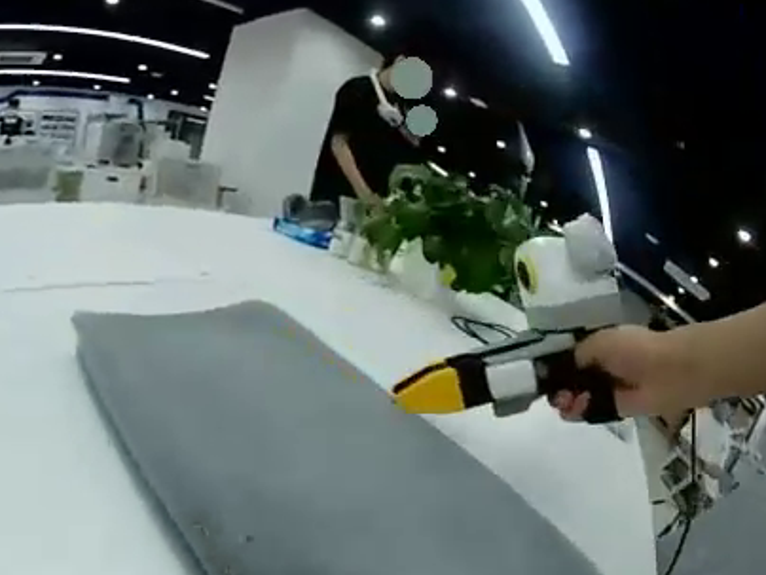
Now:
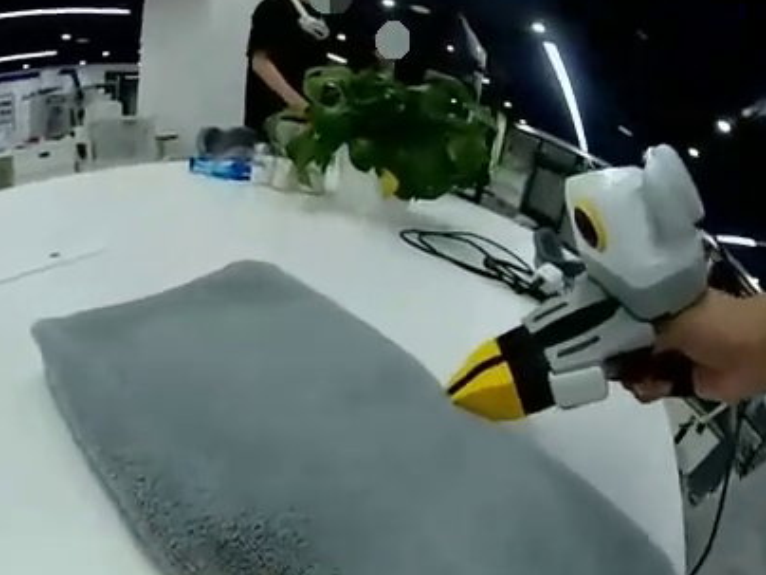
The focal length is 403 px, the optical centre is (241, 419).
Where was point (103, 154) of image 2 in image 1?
[166, 191]
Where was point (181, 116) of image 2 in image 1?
[243, 172]
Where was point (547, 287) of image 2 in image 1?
hidden
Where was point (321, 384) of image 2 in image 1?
hidden
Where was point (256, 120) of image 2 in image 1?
[331, 196]
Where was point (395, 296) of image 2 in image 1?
hidden
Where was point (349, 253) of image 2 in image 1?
[420, 328]
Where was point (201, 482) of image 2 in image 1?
[397, 434]
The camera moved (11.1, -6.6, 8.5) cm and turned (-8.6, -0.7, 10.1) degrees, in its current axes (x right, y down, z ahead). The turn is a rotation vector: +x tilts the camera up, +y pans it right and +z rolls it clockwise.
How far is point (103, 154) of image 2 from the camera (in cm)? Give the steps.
Match in image 1: (166, 191)
Lens distortion: too large to triangulate
Depth ≈ 206.5 cm
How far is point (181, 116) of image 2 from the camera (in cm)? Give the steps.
Match in image 1: (243, 172)
Lens distortion: too large to triangulate
Depth ≈ 250.4 cm
